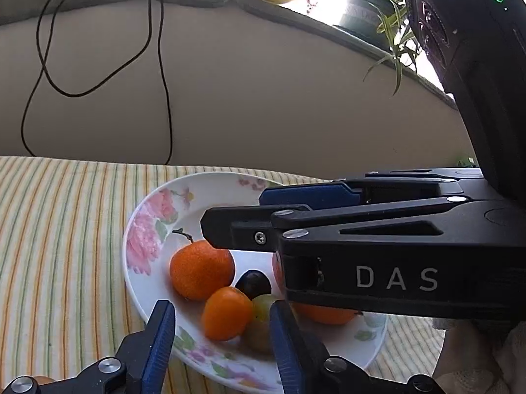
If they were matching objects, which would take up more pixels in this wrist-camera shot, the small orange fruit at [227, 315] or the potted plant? The small orange fruit.
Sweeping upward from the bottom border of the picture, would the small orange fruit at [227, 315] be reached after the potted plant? No.
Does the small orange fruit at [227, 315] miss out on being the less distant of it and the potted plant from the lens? No.
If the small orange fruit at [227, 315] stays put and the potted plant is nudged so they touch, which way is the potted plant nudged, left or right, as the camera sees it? Left.
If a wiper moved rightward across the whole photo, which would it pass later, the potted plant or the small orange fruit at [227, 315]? The potted plant.
